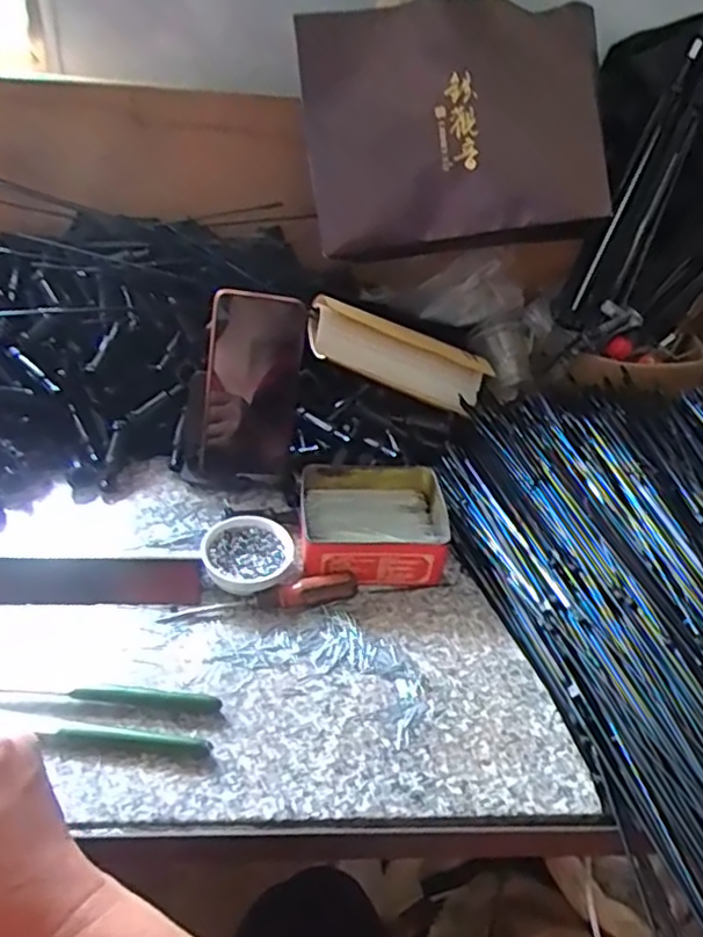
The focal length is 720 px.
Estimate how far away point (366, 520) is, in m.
0.606
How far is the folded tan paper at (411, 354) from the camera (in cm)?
75.3
